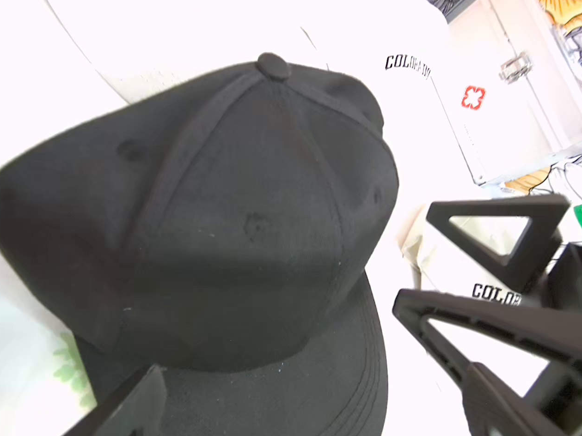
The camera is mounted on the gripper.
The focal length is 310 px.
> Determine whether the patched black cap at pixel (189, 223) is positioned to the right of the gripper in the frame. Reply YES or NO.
NO
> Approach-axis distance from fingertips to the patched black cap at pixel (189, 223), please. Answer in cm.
3.2
